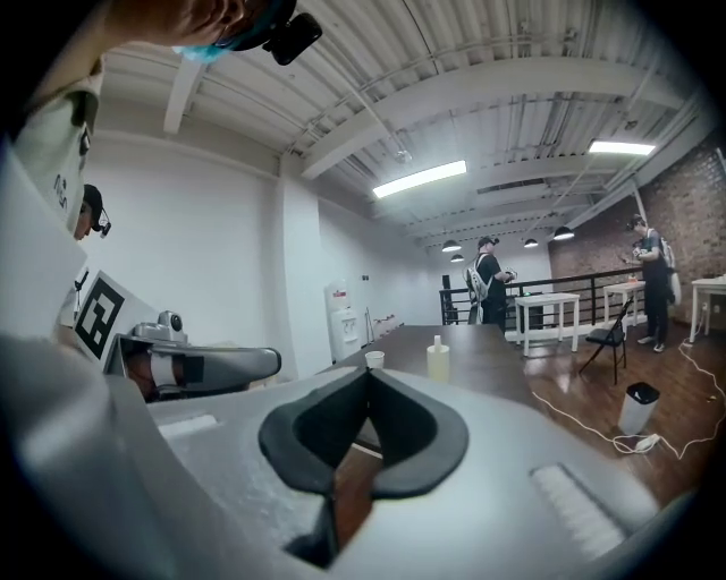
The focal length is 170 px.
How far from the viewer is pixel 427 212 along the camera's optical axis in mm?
4008

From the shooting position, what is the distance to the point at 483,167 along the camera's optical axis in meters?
2.164

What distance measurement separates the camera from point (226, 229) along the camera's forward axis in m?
1.345

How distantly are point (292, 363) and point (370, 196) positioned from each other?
3093 millimetres

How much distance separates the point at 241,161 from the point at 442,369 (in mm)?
2353

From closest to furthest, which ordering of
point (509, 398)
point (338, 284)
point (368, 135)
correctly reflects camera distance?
point (509, 398) < point (368, 135) < point (338, 284)

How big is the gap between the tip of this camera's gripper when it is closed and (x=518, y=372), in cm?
68.4

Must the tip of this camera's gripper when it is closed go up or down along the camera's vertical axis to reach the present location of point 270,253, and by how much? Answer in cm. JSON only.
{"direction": "up", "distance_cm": 42.5}

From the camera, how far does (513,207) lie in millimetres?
3193

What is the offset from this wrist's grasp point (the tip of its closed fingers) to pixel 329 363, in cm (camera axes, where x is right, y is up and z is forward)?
(-46.8, -89.4, 188.1)

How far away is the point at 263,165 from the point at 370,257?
2348mm

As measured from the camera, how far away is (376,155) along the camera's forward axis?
79.64 inches

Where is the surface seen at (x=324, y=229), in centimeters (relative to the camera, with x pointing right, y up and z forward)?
(-64.3, 85.7, 245.3)

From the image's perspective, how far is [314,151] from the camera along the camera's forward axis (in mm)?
1661

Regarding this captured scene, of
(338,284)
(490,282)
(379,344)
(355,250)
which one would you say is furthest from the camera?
(355,250)

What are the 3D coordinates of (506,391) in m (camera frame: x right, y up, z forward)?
(0.411, -0.312, 0.379)

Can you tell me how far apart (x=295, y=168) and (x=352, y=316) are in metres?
2.053

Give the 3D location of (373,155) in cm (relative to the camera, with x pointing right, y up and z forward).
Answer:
(7.9, 179.9, 202.1)

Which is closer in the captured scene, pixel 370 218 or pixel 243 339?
pixel 243 339

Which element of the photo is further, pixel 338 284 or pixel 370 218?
pixel 370 218

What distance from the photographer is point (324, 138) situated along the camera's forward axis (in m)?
1.560

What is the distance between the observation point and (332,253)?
2.542 metres

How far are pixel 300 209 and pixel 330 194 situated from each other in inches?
34.82

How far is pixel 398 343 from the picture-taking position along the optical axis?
1024 mm

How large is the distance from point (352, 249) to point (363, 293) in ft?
2.653

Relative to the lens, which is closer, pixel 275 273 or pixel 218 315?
pixel 218 315

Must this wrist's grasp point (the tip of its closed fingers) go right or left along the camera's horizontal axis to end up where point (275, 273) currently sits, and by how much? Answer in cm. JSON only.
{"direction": "left", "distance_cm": 101.7}
